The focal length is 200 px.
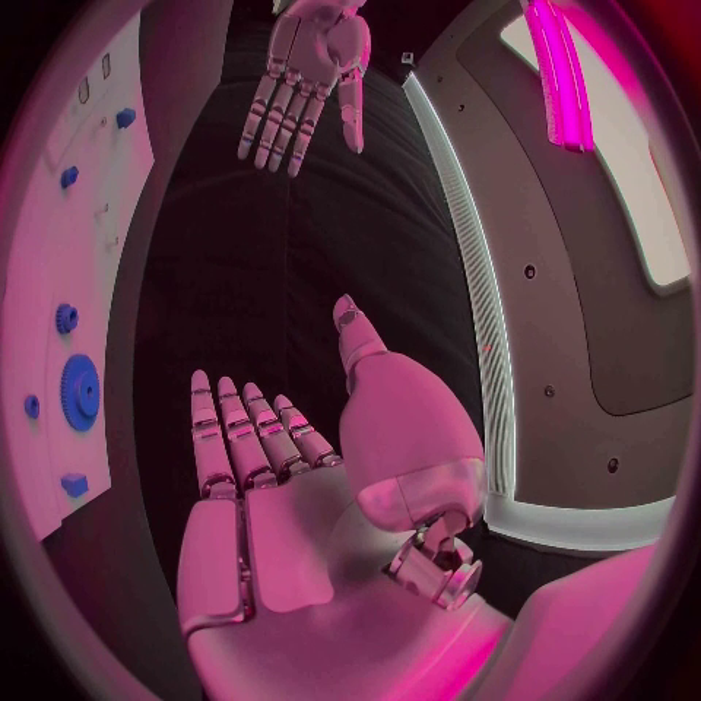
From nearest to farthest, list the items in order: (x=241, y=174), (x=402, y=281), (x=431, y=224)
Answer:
(x=241, y=174), (x=402, y=281), (x=431, y=224)

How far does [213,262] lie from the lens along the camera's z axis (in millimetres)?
465

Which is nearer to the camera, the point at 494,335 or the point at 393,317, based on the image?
the point at 393,317

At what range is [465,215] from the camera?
3.900ft

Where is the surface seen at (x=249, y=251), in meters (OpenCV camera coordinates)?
(-0.287, -0.236, 0.522)

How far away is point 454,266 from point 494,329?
1.388 feet

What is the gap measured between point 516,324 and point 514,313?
0.06m

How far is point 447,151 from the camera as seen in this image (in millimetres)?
1235

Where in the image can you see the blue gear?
[79, 392]

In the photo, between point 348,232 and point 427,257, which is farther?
point 427,257

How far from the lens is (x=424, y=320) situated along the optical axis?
87.2 cm

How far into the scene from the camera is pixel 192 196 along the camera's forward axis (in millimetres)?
440

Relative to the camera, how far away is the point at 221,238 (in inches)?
18.99

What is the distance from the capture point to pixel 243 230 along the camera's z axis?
519mm

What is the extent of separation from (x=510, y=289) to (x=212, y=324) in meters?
1.54

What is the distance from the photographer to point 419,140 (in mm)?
1323

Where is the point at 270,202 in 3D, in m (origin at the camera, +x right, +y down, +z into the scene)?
(-0.254, -0.408, 0.576)

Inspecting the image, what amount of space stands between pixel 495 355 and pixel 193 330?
4.938ft
